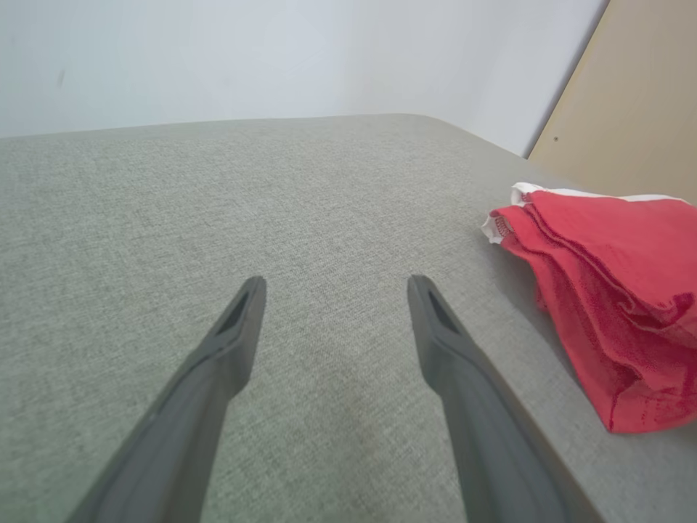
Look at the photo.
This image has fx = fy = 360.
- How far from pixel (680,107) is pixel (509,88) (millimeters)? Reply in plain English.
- Pixel (509,88) and pixel (680,107) are 345 mm apart.
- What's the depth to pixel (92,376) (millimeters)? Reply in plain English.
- In camera coordinates, pixel (92,376) has a depth of 104 mm.
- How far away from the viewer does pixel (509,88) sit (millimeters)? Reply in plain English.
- Judging by eye, pixel (509,88) is 869 mm from the camera.
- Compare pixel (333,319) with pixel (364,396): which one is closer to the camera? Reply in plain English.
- In the comparison between pixel (333,319) and pixel (364,396), the closer to the camera is pixel (364,396).
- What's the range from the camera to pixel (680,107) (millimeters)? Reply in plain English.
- From the viewpoint of this photo, pixel (680,107) is 723 mm away.
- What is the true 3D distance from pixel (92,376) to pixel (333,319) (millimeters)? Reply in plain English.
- Between pixel (92,376) and pixel (333,319), the distance is 89 mm.
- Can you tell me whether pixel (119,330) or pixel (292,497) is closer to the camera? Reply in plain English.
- For pixel (119,330) versus pixel (292,497), closer to the camera is pixel (292,497).
